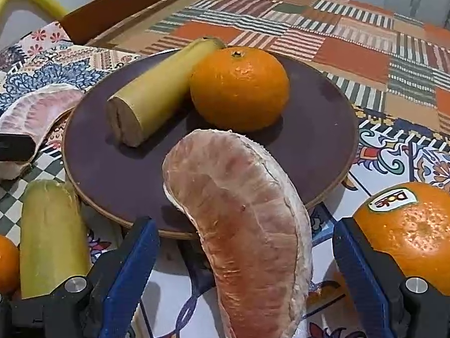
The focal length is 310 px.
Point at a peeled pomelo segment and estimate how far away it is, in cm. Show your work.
Pixel: (248, 216)
Opposite edges: (206, 256), (307, 214)
Size in pixels = √((307 - 206)² + (256 - 214)²) = 109 px
True size ≈ 4.4 cm
Distance = focal length × true size / size in pixels = 310 × 4.4 / 109 = 12.5 cm
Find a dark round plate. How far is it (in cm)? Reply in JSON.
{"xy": [312, 141], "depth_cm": 19.5}
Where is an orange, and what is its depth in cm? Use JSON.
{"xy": [421, 225], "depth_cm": 10.2}
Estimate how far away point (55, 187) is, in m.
0.133
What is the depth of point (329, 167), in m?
0.167
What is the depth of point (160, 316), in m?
0.124
